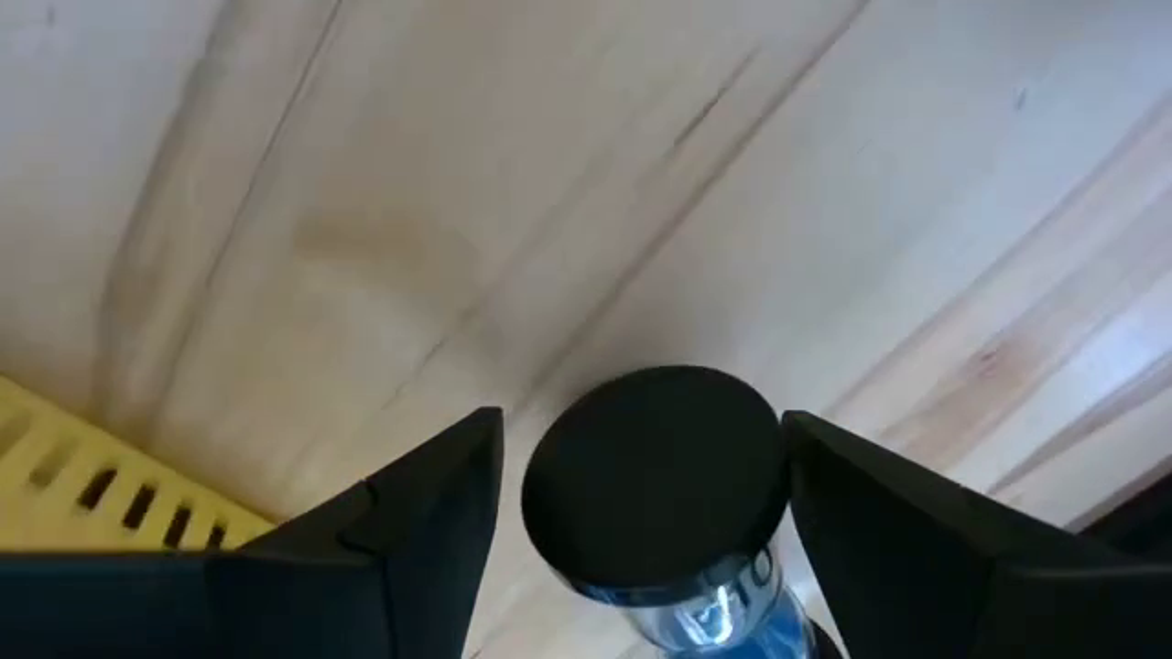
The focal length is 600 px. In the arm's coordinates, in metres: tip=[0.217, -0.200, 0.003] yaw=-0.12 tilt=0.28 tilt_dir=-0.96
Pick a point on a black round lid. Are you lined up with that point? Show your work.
Black round lid: at (652, 491)
Where the gripper would land: (644, 435)
Gap right in the picture ~ -0.003 m
Gap up in the picture ~ 0.001 m
Picture right, in the arm's axes = (cos(yaw), sin(yaw)) = (cos(-0.12), sin(-0.12)) = (0.993, -0.120)
Picture up, in the arm's axes = (-sin(yaw), cos(yaw)) = (0.120, 0.993)
Move = gap right * picture right + gap up * picture up = -0.003 * (0.993, -0.120) + 0.001 * (0.120, 0.993) = (-0.003, 0.001) m
New position = tip + move = (0.217, -0.200) + (-0.003, 0.001) = (0.214, -0.199) m
Distance to move = sqrt((-0.003)**2 + 0.001**2) = 0.003 m
Lined up (within 0.02 m)? 0.003 < 0.02, so yes
